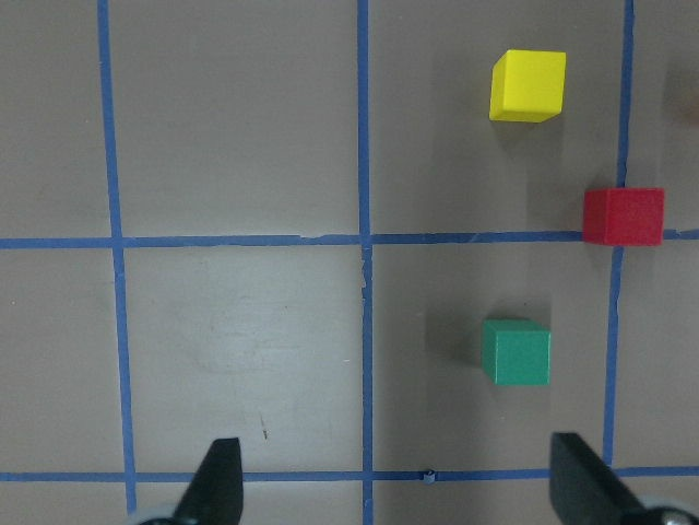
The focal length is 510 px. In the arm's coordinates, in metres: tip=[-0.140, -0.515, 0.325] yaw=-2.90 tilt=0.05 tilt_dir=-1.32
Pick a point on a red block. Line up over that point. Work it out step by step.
Red block: at (623, 216)
Where the gripper would land: (368, 303)
Error right in the picture: about 0.218 m
Error up in the picture: about 0.078 m
Picture right, in the arm's axes = (cos(yaw), sin(yaw)) = (cos(-2.90), sin(-2.90)) = (-0.971, -0.239)
Picture up, in the arm's axes = (-sin(yaw), cos(yaw)) = (0.239, -0.971)
Move = error right * picture right + error up * picture up = 0.218 * (-0.971, -0.239) + 0.078 * (0.239, -0.971) = (-0.193, -0.128) m
New position = tip + move = (-0.140, -0.515) + (-0.193, -0.128) = (-0.333, -0.643) m
Distance to move = sqrt((-0.193)^2 + (-0.128)^2) = 0.232 m
Lined up before the move (within 0.02 m)? 0.232 >= 0.02, so no
